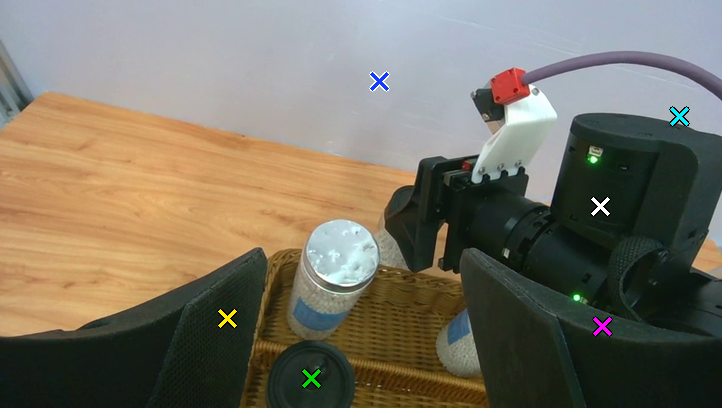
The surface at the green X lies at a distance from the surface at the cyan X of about 55 centimetres.
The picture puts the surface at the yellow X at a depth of 10 centimetres.
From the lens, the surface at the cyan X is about 47 centimetres away.
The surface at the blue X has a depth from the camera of 46 centimetres.
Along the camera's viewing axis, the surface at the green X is 24 centimetres out.
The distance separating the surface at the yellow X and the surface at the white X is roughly 19 centimetres.
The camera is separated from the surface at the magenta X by 7 centimetres.
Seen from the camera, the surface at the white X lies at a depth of 20 centimetres.
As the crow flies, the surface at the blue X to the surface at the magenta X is 43 centimetres.
